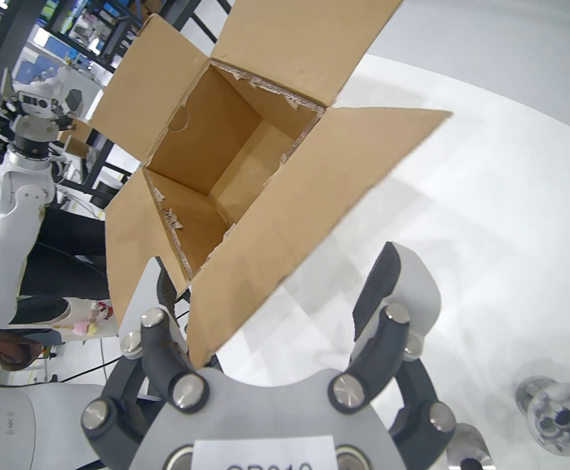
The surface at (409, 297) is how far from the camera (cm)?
about 7.7 cm
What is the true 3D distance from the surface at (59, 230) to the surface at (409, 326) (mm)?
about 1057 mm
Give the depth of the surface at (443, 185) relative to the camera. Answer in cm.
about 26.5 cm
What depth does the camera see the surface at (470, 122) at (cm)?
about 26.3 cm
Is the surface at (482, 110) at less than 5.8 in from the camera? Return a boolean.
false
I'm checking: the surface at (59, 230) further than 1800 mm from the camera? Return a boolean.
false
